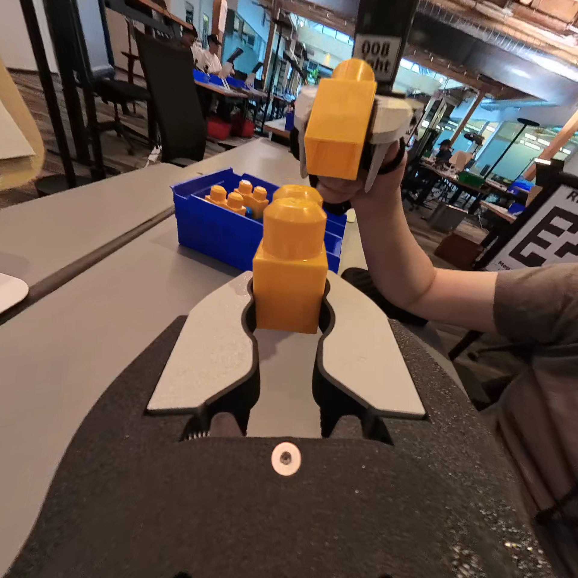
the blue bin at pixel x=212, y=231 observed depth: 39.4 cm
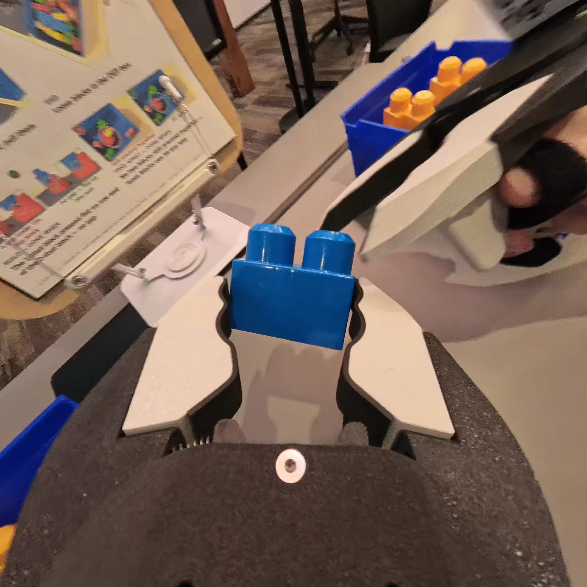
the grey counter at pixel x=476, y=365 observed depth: 24.4 cm
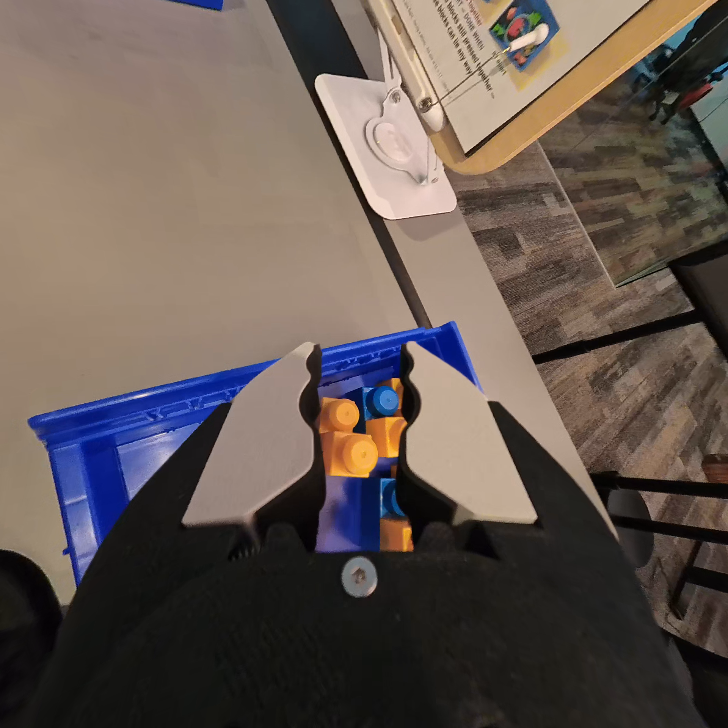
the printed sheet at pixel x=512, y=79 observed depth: 24.4 cm
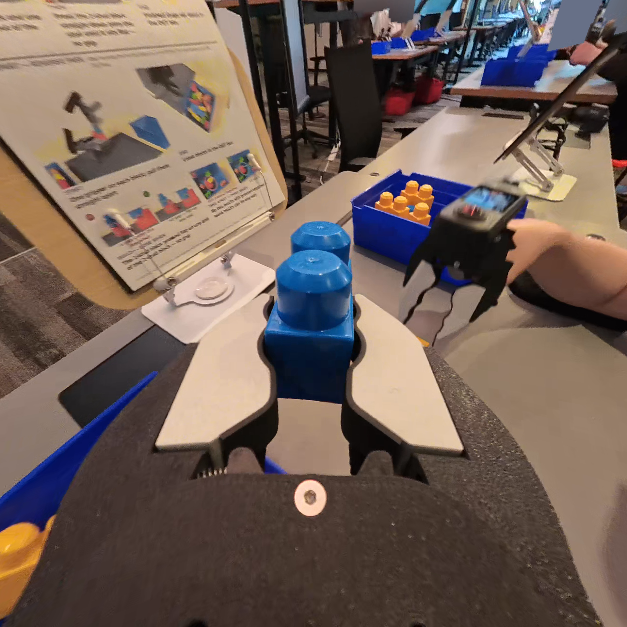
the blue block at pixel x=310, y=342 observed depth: 9.2 cm
